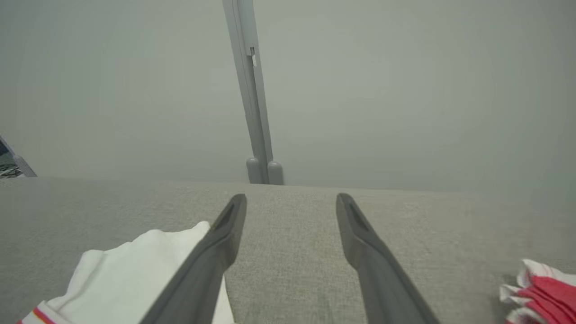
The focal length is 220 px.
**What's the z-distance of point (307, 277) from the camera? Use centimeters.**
17.8 cm

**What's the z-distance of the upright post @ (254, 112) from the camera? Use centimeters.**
54.7 cm

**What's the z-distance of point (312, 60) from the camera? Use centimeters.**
43.7 cm

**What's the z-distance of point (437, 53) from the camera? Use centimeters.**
38.6 cm

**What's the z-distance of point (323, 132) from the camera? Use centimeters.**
51.8 cm

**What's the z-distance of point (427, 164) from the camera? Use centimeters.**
50.6 cm

